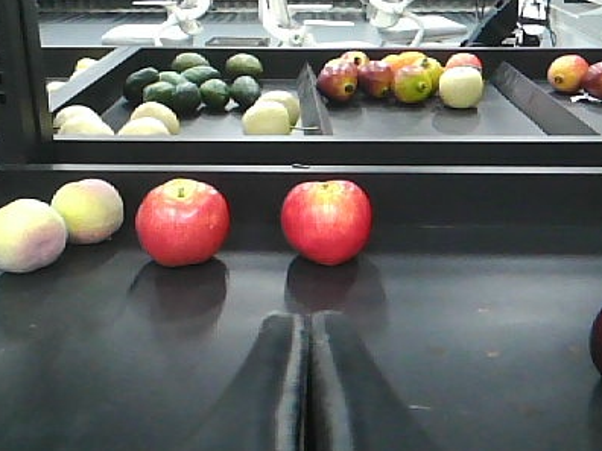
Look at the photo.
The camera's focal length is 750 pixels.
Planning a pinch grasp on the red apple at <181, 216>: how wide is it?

about 97 millimetres

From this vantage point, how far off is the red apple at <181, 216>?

about 775 millimetres

